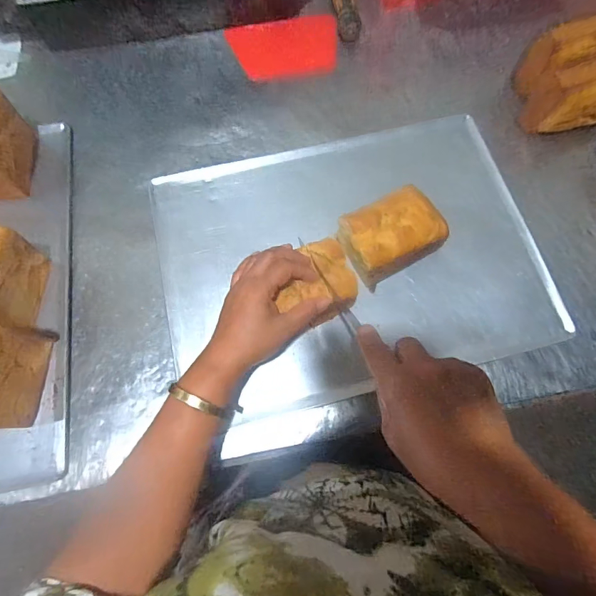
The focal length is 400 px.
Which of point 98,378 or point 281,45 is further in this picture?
point 281,45

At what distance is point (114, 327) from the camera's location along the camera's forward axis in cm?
47.2

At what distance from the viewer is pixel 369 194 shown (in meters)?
0.512

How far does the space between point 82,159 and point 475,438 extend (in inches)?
22.01

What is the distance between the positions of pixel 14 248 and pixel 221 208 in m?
0.231

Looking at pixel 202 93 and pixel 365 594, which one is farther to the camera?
pixel 202 93

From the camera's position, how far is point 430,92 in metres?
0.586

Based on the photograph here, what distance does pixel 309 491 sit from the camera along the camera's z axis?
1.122 ft

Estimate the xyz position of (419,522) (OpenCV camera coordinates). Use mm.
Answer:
(85, 157, 289)

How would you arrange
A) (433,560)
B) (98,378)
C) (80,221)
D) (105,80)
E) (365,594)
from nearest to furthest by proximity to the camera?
(365,594), (433,560), (98,378), (80,221), (105,80)

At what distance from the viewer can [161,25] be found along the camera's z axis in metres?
0.575

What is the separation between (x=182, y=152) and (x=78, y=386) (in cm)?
32.9

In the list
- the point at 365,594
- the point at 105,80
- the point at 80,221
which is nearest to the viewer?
the point at 365,594

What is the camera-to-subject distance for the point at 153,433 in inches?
13.45

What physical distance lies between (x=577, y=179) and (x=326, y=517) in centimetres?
54.4

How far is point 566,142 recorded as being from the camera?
557mm

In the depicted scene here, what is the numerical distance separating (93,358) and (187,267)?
0.149 m

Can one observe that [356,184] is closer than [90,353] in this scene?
No

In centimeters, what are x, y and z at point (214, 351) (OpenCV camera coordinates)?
(-7.7, 4.8, 36.9)

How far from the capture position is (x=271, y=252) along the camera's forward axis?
0.403 metres

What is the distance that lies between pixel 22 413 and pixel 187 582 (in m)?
0.299

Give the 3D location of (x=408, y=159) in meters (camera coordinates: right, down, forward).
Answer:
(0.149, -0.188, 0.532)

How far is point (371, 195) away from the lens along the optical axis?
51.1 cm
